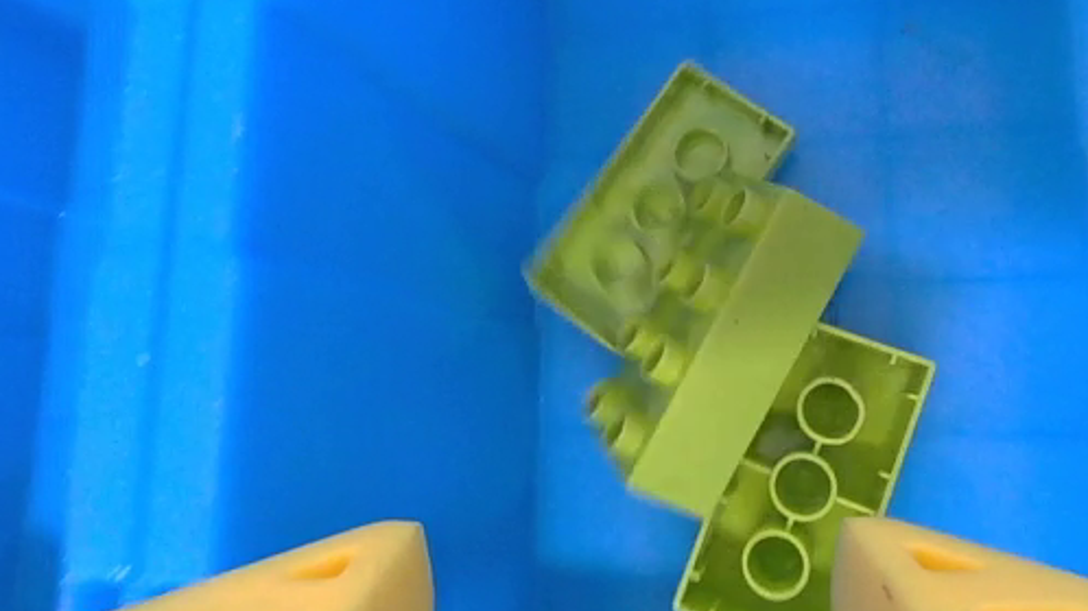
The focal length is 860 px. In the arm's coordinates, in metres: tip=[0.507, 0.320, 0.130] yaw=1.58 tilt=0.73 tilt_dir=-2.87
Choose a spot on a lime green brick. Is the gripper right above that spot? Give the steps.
Lime green brick: at (822, 465)
Going straight down, the gripper lands at: (716, 515)
Gap right in the image: about 0.020 m
Gap up in the image: about 0.009 m
Image right, in the arm's axes = (cos(yaw), sin(yaw)) = (cos(1.58), sin(1.58)) = (-0.009, 1.000)
Image up, in the arm's axes = (-sin(yaw), cos(yaw)) = (-1.000, -0.009)
Move = gap right * image right + gap up * image up = 0.020 * (-0.009, 1.000) + 0.009 * (-1.000, -0.009) = (-0.009, 0.020) m
New position = tip + move = (0.507, 0.320) + (-0.009, 0.020) = (0.498, 0.340) m
Distance to move = sqrt((-0.009)^2 + 0.020^2) = 0.022 m
Lined up (within 0.02 m)? 0.022 >= 0.02, so no
